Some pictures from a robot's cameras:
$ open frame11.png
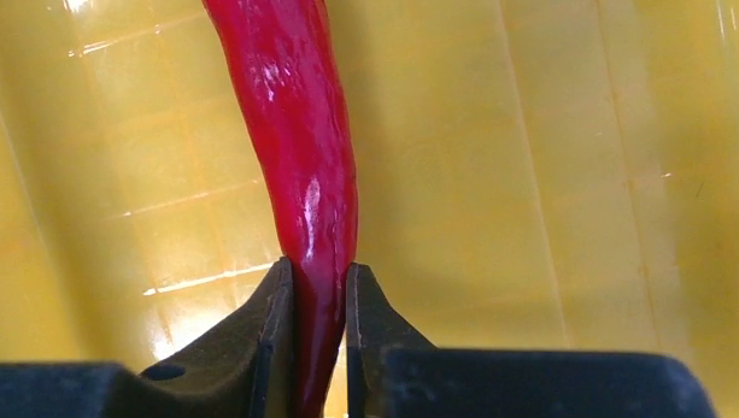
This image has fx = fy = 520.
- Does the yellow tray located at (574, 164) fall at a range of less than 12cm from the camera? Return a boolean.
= False
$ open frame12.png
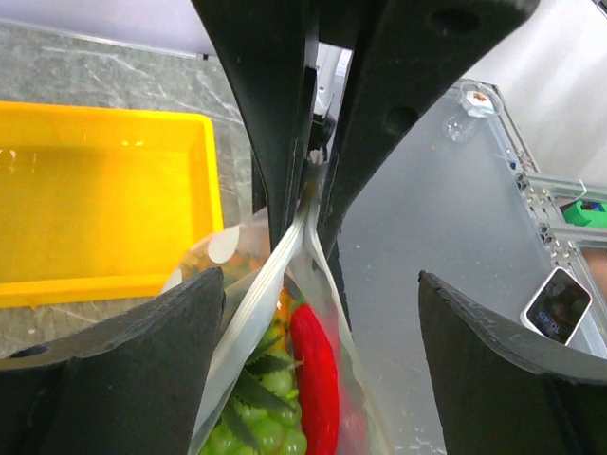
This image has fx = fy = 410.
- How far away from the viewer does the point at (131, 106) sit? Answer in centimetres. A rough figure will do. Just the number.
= 63
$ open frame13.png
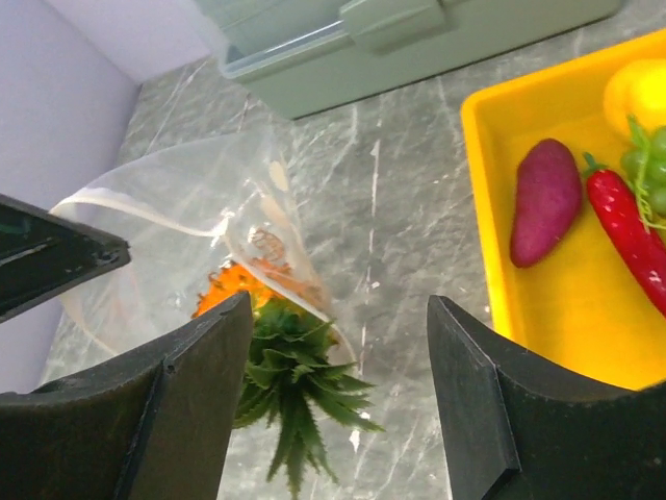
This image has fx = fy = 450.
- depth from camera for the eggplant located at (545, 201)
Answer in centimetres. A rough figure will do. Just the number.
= 34
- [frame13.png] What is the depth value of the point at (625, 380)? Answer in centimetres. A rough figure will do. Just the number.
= 31
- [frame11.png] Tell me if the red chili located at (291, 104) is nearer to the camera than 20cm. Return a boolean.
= True
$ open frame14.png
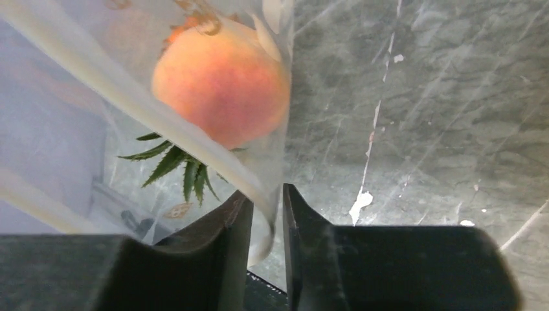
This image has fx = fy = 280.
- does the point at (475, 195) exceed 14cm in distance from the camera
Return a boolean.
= True
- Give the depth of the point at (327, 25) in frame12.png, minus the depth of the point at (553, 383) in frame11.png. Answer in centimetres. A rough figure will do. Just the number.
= 6
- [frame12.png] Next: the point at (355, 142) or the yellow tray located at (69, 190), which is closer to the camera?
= point at (355, 142)
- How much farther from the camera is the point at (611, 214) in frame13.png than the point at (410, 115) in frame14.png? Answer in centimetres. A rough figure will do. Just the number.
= 10
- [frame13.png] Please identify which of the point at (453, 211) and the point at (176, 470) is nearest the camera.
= point at (176, 470)
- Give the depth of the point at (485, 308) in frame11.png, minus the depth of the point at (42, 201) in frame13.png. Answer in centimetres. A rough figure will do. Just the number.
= -53
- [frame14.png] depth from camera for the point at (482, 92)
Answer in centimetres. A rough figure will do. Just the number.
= 20
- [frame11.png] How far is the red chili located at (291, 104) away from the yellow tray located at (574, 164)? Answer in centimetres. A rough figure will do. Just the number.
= 9
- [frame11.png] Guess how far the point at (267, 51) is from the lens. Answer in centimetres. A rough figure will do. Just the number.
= 12
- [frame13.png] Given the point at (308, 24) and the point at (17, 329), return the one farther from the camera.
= point at (17, 329)
